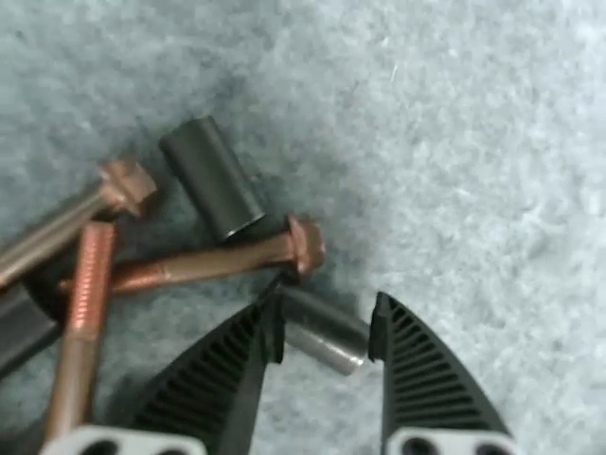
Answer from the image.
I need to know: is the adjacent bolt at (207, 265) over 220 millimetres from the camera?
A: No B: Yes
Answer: A
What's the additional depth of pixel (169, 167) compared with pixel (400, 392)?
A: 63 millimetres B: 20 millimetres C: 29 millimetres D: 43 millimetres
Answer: D
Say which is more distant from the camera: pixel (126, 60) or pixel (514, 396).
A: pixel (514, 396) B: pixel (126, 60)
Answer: A
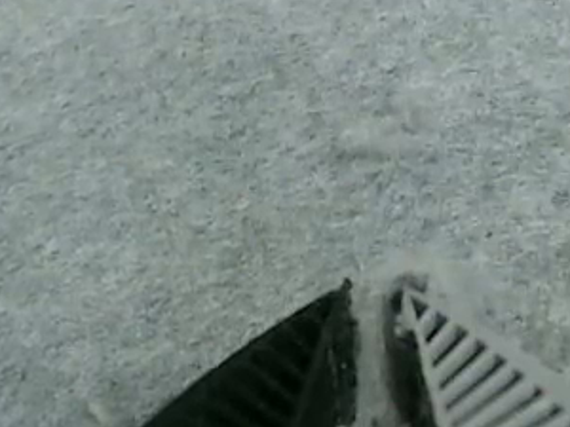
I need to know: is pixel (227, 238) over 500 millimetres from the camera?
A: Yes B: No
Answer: B
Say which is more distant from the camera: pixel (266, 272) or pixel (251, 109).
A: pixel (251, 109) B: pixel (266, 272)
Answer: A
